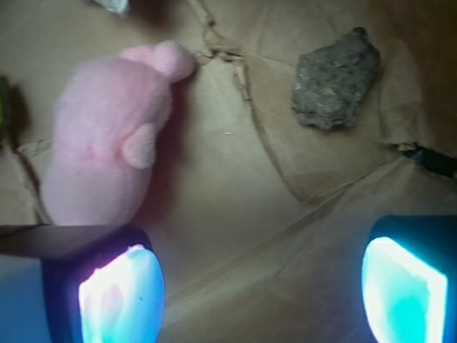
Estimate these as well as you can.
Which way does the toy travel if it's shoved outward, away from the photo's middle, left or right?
left
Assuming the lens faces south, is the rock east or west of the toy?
west
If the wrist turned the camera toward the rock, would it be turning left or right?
right
